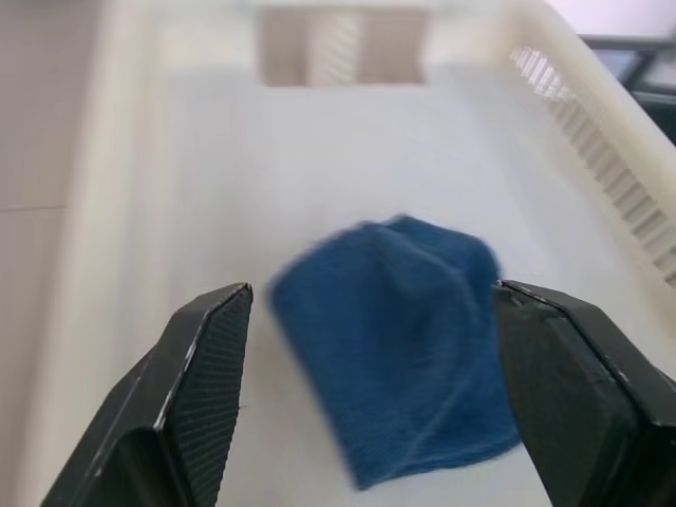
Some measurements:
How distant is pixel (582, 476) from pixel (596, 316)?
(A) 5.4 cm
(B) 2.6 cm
(B)
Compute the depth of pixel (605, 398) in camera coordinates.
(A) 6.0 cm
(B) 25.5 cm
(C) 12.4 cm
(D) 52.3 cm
(A)
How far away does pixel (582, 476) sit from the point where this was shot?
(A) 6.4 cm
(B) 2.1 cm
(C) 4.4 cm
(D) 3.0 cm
(A)
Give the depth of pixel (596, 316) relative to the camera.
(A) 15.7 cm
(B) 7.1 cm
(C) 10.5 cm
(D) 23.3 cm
(B)
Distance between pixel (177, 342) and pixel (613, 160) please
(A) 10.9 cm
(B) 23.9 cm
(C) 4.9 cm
(B)
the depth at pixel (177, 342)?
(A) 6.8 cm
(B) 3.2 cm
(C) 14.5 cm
(A)
